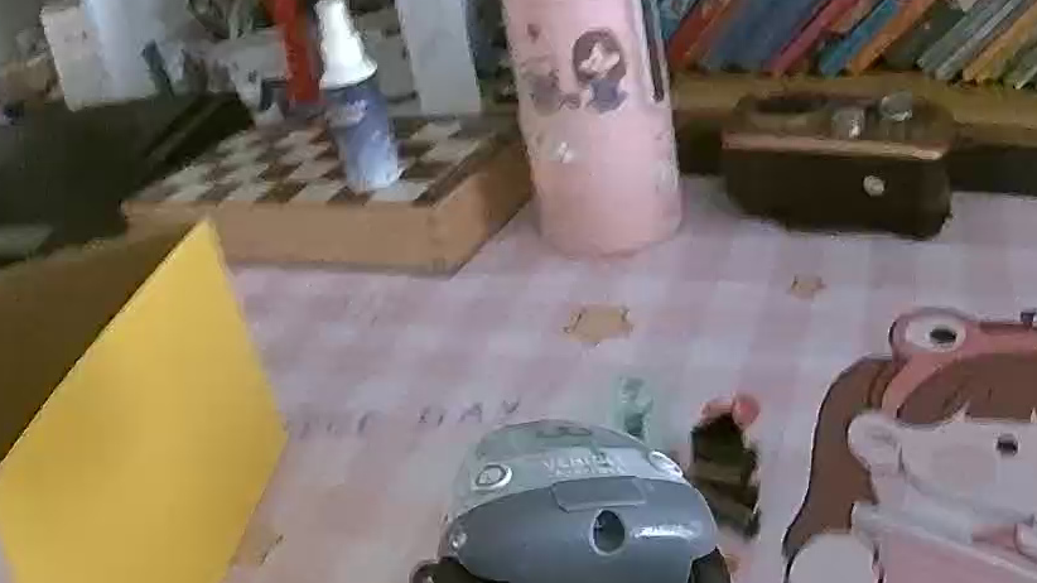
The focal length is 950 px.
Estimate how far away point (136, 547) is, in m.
0.30
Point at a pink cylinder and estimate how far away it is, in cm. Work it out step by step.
Pixel: (589, 96)
Edges: (517, 115), (668, 92)
Span in the image = sqrt((668 - 517)^2 + (115 - 92)^2) = 153 px
True span ≈ 8.3 cm
Distance from the camera = focal length * true span / span in the image = 950 * 8.3 / 153 = 51.5 cm
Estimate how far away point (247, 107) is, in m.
0.77
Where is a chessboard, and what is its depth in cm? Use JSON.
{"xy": [363, 184], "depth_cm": 54.7}
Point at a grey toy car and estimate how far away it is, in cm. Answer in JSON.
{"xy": [572, 564], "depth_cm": 11.6}
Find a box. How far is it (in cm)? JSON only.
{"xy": [134, 438], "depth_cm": 31.2}
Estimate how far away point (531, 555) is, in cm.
11.6
